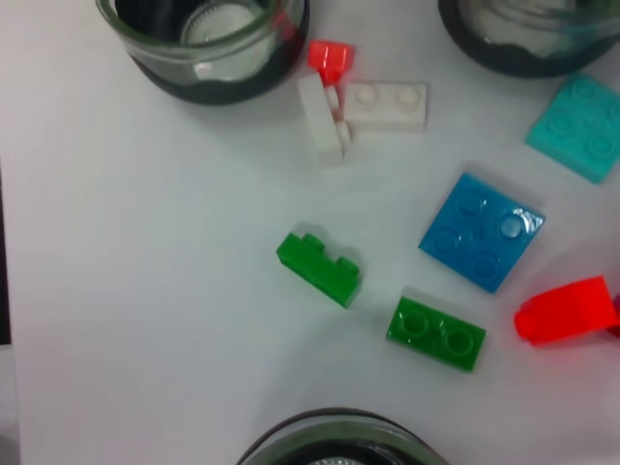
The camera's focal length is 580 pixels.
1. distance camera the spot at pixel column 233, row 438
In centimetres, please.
20.6 cm.
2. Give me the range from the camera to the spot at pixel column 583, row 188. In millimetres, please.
218 mm.
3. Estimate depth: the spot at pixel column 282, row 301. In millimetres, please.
217 mm.
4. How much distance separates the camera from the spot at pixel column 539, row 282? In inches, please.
8.3 in.
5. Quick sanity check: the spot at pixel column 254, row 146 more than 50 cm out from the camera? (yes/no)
No.
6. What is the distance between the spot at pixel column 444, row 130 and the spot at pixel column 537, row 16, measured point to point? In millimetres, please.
52 mm.
